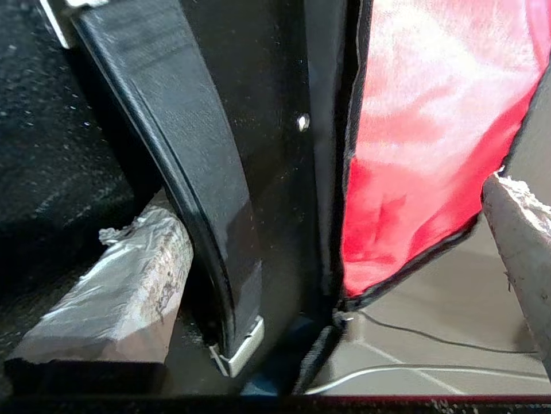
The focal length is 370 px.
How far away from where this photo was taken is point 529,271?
8.8 cm

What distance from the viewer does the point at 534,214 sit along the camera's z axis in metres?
0.092

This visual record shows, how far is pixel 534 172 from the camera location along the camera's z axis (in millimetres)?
339

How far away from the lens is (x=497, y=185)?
0.106 meters

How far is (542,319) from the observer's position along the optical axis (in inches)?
3.23

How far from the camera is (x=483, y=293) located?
49.2 cm

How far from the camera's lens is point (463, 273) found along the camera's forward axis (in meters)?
0.496
